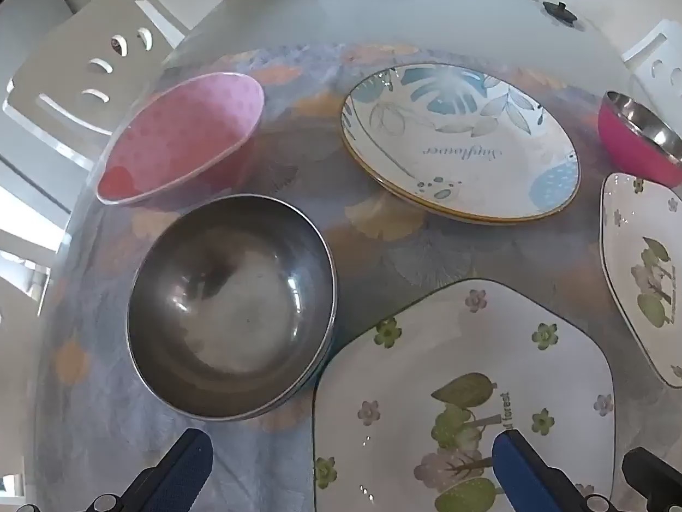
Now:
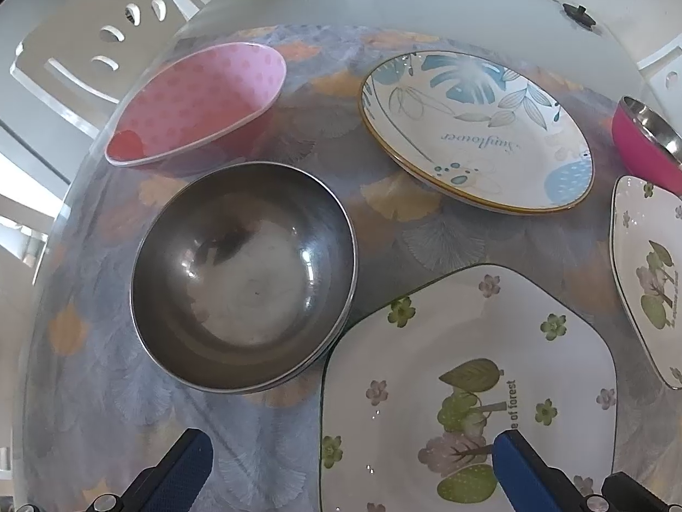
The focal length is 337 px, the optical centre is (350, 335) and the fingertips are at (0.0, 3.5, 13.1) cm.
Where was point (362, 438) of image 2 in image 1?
[355, 457]
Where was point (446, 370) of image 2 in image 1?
[438, 387]
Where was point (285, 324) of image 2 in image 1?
[275, 350]
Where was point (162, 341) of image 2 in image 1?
[158, 372]
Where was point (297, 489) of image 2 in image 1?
[296, 509]
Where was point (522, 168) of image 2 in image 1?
[507, 176]
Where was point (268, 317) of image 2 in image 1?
[258, 344]
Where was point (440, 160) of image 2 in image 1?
[422, 175]
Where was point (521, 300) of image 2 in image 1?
[510, 312]
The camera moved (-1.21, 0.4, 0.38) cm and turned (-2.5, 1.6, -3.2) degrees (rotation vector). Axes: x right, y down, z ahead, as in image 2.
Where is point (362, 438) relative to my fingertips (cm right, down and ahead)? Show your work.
Match in image 1: (355, 457)
Lens distortion: small
With the camera's turn undone = (355, 457) rotated by (2.5, -1.6, 3.2) degrees = (339, 440)
Shift in x = 339 − 362 = -23 px
Pixels from centre = 339 − 350 = -11 px
Depth = (focal length × move right − pixels from centre × move ahead) ÷ shift = (337 × (-1.21) − (-11) × 0.38) ÷ (-23) = (-407.77 − (-4.18)) ÷ (-23) = -403.59 ÷ (-23) = 17.5 cm
Right of the camera ≈ 0.6 cm
Down from the camera ≈ 5.6 cm
From the fingertips = (right, down, depth) − fingertips = (0.6, 5.6, 17.5) − (0.0, 3.5, 13.1) = (0.6, 2.1, 4.4) cm
Would closing now pinch that exact spot? no
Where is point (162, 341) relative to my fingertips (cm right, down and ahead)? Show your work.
Match in image 1: (158, 372)
Lens distortion: too large to triangulate
Depth by eye ≈ 15.5 cm
Right of the camera ≈ -9.7 cm
Down from the camera ≈ 0.3 cm
From the fingertips = (right, down, depth) − fingertips = (-9.7, 0.3, 15.5) − (0.0, 3.5, 13.1) = (-9.7, -3.2, 2.4) cm
Would closing now pinch that exact spot? no
